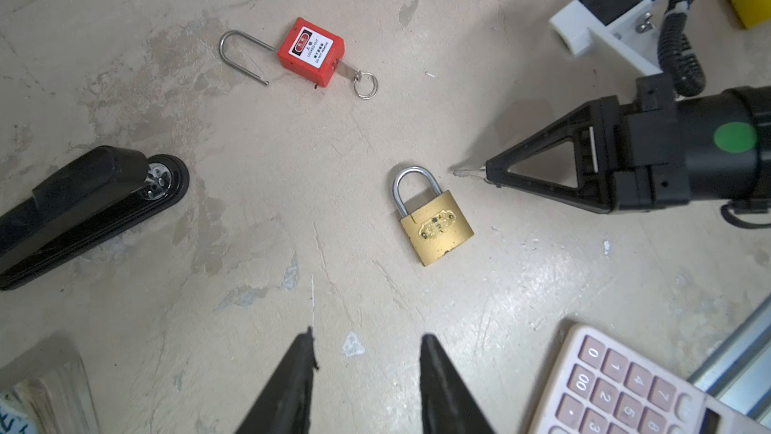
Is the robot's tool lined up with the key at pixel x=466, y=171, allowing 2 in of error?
no
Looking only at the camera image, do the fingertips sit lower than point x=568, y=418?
no
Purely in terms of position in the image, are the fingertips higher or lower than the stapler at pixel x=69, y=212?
lower
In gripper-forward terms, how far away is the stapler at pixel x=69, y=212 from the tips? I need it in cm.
11.3
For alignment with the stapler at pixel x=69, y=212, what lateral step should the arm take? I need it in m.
left: 0.194
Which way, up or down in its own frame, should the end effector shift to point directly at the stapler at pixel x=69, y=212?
down
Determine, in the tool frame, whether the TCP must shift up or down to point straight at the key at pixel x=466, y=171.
down
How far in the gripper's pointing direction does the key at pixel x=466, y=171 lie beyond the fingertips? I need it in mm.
180
